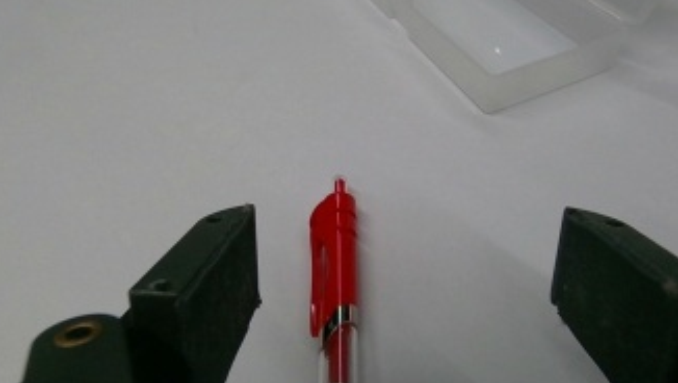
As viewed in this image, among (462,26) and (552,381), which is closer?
(552,381)

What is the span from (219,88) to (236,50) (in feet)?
0.104

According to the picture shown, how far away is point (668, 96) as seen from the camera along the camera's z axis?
18.4 cm

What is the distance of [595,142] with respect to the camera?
17.2 centimetres

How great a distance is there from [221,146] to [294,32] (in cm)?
9.0

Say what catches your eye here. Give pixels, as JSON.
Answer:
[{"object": "clear barrel", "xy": [340, 359]}]

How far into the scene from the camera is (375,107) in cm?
20.2

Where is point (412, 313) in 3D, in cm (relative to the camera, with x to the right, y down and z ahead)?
(2.3, 3.7, 13.7)

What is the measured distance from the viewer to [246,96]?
0.714 feet

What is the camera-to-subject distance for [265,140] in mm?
196

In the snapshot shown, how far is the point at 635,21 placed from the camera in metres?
0.199

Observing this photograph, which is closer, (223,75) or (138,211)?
(138,211)

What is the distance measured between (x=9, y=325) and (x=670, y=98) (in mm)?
263

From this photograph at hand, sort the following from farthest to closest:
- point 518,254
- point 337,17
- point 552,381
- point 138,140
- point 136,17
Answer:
point 136,17 → point 337,17 → point 138,140 → point 518,254 → point 552,381

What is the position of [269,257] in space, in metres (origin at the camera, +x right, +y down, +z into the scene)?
(-0.024, 0.023, 0.157)

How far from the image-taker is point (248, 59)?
0.238 meters

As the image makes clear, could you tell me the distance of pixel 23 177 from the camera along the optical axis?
0.200 meters

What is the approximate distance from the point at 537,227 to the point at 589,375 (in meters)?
0.050
